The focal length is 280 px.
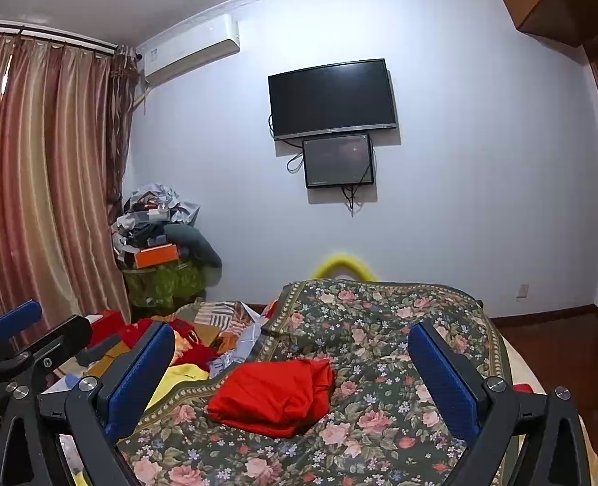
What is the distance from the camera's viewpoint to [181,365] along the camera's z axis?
65.5cm

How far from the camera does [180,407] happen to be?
1.488ft

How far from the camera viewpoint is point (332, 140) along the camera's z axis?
4.728 feet

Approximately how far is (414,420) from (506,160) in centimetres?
155.3

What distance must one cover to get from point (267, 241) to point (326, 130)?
2.531 feet

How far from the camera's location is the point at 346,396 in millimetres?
518

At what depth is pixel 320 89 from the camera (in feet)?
4.583

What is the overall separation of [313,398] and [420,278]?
128.4 centimetres

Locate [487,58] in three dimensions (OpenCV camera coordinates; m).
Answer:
(1.174, -1.135, 1.118)

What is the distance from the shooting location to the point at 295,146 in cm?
157.5

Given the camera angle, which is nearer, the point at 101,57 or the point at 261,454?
the point at 261,454

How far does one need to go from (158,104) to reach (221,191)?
0.935 meters

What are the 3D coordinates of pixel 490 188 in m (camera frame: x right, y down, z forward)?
(1.121, -0.319, 1.311)

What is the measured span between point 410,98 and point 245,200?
119.0 cm

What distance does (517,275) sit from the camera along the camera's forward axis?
4.422 ft

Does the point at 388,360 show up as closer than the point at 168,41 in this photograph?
Yes

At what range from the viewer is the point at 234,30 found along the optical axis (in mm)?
1428

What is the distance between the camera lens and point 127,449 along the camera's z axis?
1.062 feet

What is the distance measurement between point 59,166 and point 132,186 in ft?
2.403

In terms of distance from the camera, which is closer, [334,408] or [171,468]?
[171,468]

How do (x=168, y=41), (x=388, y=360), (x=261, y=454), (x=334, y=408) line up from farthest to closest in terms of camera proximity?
(x=168, y=41) → (x=388, y=360) → (x=334, y=408) → (x=261, y=454)

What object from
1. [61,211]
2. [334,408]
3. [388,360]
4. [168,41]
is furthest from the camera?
[168,41]

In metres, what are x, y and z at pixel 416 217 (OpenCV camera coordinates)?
(0.669, -0.146, 1.476)
